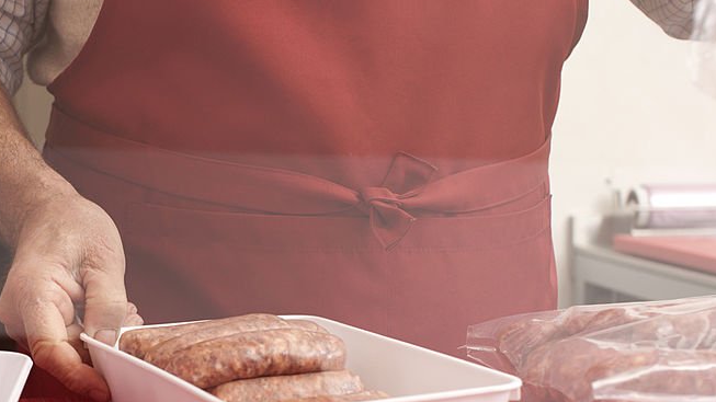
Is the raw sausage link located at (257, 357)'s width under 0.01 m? No
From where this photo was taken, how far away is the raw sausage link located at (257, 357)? 1031 mm
